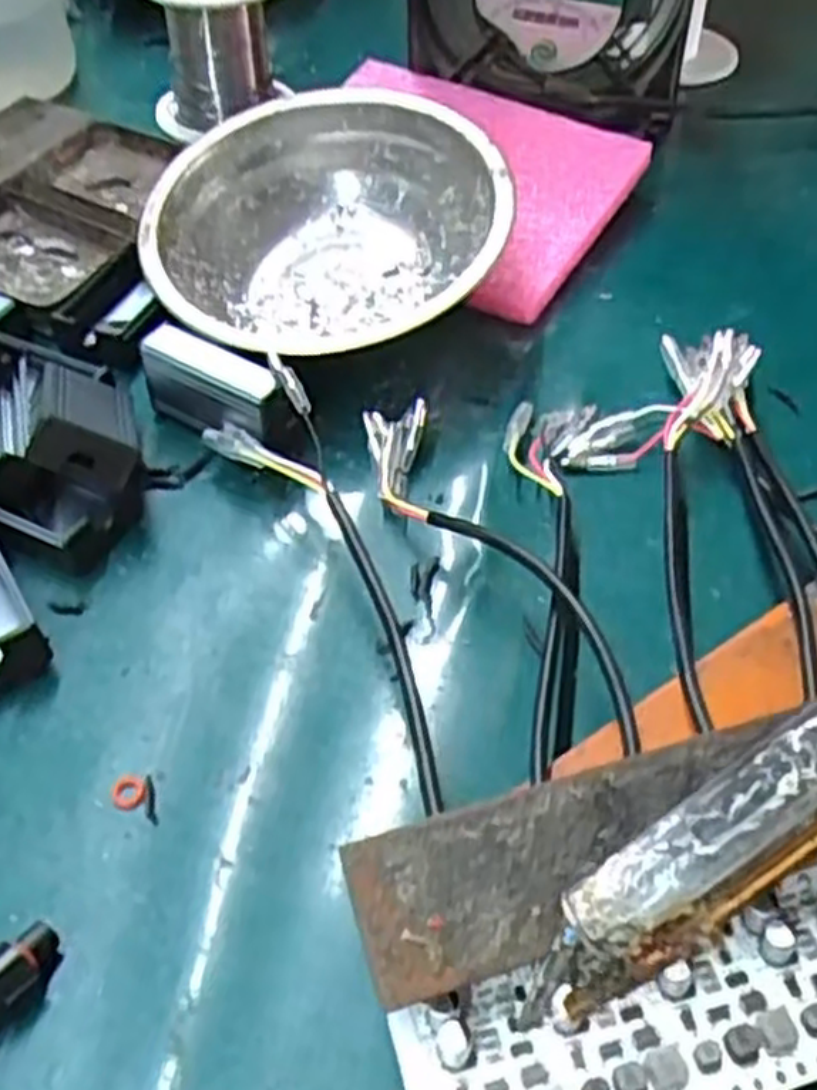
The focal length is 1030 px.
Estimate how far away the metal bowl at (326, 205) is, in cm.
38.2
